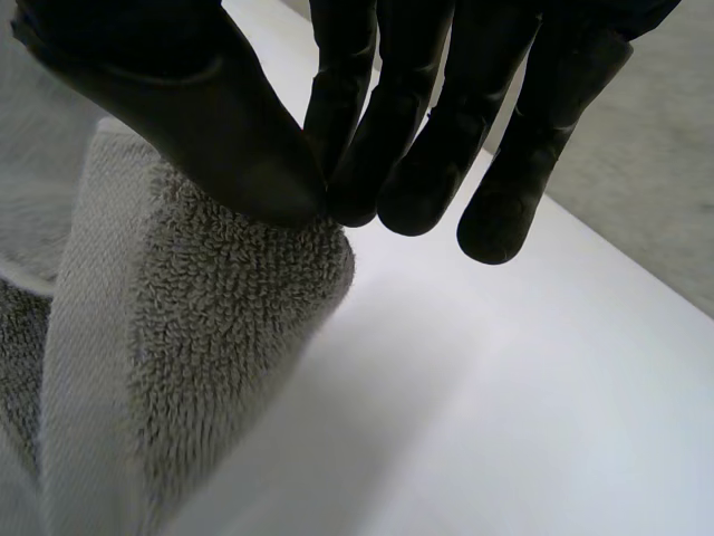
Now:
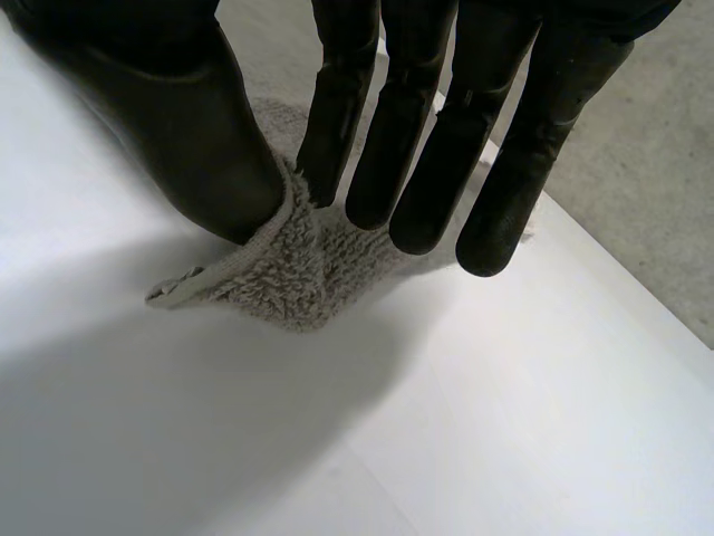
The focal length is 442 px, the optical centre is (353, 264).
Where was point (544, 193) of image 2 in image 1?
[546, 196]
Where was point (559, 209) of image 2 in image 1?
[561, 210]
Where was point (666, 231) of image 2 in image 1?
[661, 220]
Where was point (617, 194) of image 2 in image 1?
[612, 192]
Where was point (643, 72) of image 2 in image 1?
[619, 83]
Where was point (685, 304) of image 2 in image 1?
[687, 283]
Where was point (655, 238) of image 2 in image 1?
[651, 227]
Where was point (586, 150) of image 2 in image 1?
[579, 156]
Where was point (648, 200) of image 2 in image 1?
[640, 194]
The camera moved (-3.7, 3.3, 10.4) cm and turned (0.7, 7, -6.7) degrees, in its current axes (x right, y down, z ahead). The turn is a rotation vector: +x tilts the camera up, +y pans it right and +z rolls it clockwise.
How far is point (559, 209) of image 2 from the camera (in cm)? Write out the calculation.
Match in image 1: (561, 210)
Lens distortion: small
With the camera's turn undone = (561, 210) rotated by (-0.7, -7, 6.7) degrees = (502, 238)
Parallax in x = 502 - 559 = -57 px
Pixels from centre = 502 - 353 = 149 px
Depth = (focal length × move right - pixels from centre × move ahead) / parallax = (442 × (-3.7) - 149 × 10.4) / (-57) = (-1635.4 - 1549.6) / (-57) = -3185 / (-57) = 55.9 cm
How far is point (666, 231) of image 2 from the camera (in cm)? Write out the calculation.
Match in image 1: (661, 220)
Lens distortion: small
With the camera's turn undone = (661, 220) rotated by (-0.7, -7, 6.7) degrees = (589, 259)
Parallax in x = 589 - 666 = -77 px
Pixels from centre = 589 - 353 = 236 px
Depth = (focal length × move right - pixels from centre × move ahead) / parallax = (442 × (-3.7) - 236 × 10.4) / (-77) = (-1635.4 - 2454.4) / (-77) = -4089.8 / (-77) = 53.1 cm
